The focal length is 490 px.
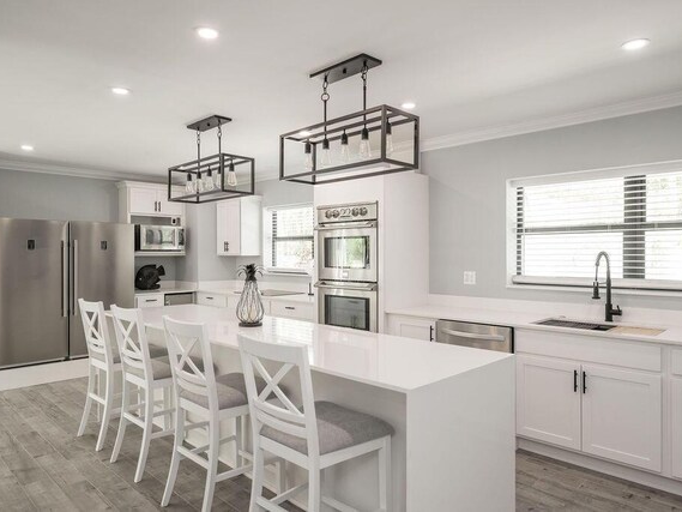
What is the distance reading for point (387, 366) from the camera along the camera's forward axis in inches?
80.9

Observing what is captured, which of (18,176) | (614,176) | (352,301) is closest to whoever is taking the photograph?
(614,176)

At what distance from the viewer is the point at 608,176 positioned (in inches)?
139

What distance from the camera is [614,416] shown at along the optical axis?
2.93 m

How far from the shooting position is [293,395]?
264 cm

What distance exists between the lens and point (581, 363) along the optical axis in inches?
119

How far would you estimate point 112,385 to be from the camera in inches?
135

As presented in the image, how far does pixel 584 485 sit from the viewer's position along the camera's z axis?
2.89 m

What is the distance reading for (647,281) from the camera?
133 inches

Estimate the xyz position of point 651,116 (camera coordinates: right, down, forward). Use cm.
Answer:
(213, -95, 328)

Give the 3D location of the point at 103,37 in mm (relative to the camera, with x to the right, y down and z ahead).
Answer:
(-1155, -1063, 2404)

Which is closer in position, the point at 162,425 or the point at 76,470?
the point at 76,470

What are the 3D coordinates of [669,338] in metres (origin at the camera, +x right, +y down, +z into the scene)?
(1.87, 0.47, 2.72)

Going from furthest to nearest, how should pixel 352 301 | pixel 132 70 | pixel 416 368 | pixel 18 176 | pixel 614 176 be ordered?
pixel 18 176 > pixel 352 301 > pixel 614 176 > pixel 132 70 > pixel 416 368

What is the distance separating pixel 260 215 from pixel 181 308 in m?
2.65

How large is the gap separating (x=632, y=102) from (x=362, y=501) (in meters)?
3.08

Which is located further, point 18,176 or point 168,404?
point 18,176

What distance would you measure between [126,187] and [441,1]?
207 inches

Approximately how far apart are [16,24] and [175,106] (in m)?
1.26

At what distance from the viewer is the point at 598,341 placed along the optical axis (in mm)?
2963

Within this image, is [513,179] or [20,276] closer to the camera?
[513,179]

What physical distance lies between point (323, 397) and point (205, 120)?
7.88 feet

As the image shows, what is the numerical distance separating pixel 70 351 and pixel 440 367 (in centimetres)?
479
